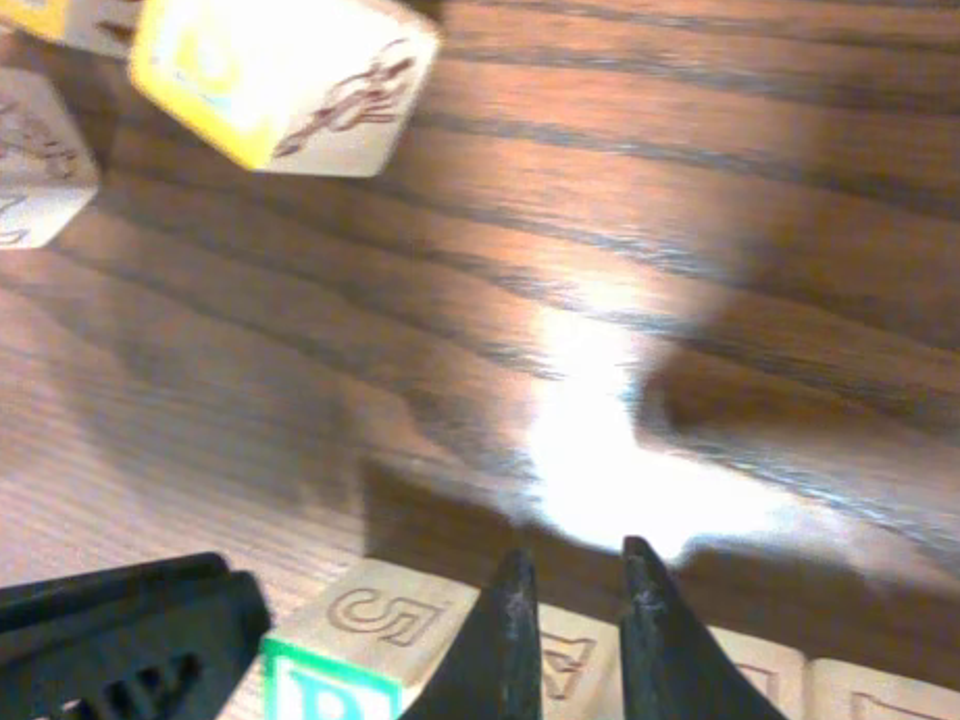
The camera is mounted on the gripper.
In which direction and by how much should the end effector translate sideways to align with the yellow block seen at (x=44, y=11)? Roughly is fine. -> left by 3 inches
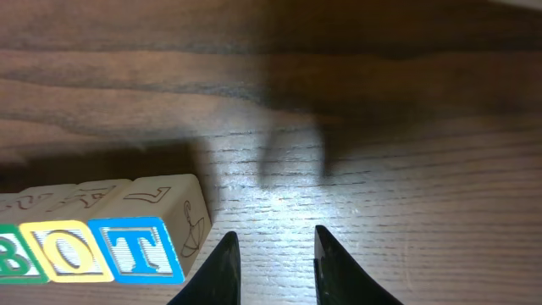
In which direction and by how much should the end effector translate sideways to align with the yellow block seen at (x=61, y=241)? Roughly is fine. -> left by 3 inches
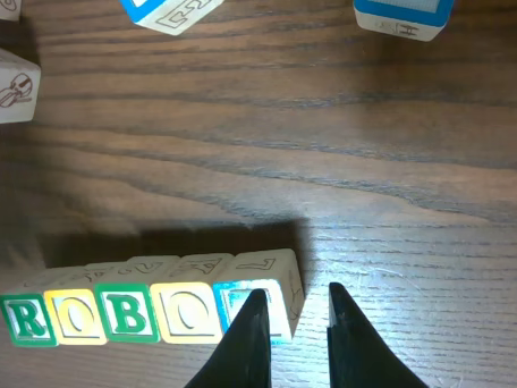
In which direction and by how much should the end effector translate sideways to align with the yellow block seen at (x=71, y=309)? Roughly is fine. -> left by 4 inches
